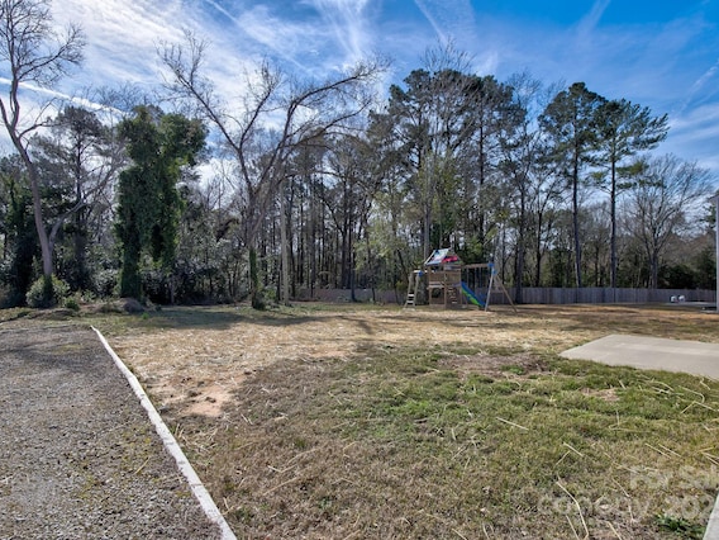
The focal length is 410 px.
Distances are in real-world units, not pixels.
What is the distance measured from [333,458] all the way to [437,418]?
0.81 metres

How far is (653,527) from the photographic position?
5.64ft

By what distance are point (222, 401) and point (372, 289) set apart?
81.0 ft

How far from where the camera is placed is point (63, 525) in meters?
1.82

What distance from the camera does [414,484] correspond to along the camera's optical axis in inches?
81.7

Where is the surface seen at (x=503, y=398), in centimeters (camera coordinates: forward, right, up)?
(318, 110, -98)

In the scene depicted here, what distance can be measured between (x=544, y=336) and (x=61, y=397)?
6.57m

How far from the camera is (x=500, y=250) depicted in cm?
3182

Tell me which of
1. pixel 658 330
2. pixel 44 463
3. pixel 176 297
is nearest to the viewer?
pixel 44 463

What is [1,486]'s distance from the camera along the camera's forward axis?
2.15m

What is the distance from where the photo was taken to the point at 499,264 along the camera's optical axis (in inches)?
1364

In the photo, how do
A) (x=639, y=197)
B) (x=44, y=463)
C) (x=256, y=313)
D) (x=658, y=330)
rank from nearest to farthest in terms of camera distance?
1. (x=44, y=463)
2. (x=658, y=330)
3. (x=256, y=313)
4. (x=639, y=197)

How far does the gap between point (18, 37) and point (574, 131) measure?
92.3ft

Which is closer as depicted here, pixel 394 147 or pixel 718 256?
pixel 718 256

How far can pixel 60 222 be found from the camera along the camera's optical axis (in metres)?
14.8

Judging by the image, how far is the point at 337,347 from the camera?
5.75 m

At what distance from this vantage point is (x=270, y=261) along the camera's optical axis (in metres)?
28.4

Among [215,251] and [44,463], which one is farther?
[215,251]

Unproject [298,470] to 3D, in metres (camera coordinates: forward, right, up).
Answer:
(2.28, -0.34, -1.11)

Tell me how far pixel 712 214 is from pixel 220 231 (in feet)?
121

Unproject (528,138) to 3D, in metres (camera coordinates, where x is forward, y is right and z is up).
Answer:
(26.73, 10.86, 8.43)

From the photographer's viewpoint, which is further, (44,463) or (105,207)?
(105,207)

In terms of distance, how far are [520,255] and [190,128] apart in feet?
70.2
